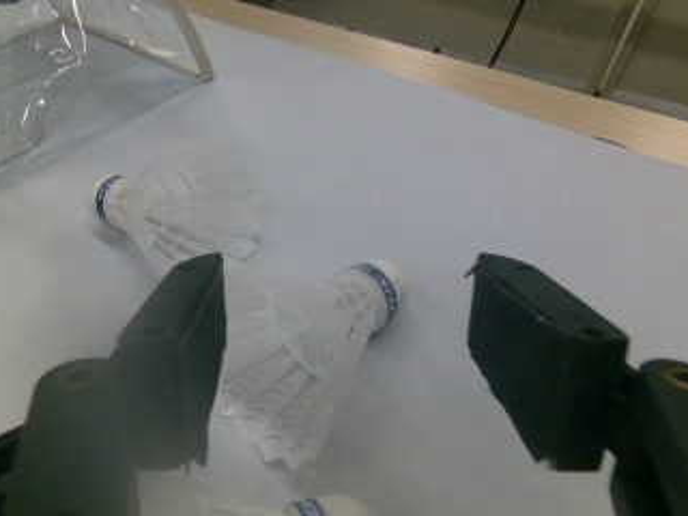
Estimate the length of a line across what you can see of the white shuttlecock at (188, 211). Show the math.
Actual size ~ 6.0 cm
Opposite edges: (130, 234), (256, 185)
Size in pixels = sqrt((256 - 130)**2 + (234 - 185)**2) = 135 px
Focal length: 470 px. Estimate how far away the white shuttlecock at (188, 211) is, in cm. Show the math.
Distance = focal length * actual size / size in pixels = 470 * 6.0 / 135 = 20.9 cm
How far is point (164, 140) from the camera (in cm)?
28.4
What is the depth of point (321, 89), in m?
0.326
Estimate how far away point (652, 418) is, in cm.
6.1
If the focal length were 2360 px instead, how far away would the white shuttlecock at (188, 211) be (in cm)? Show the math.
Distance = focal length * actual size / size in pixels = 2360 * 6.0 / 135 = 104.9 cm
